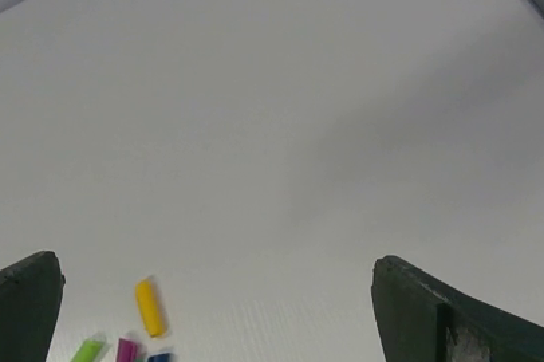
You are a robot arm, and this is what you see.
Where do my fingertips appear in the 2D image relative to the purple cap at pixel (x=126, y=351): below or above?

Above.

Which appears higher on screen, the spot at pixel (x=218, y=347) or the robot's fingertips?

The robot's fingertips.

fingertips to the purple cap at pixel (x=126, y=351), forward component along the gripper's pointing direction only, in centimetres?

Roughly 7.4 centimetres.

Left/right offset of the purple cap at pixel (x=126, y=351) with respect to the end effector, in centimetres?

Left: 7.7 centimetres.

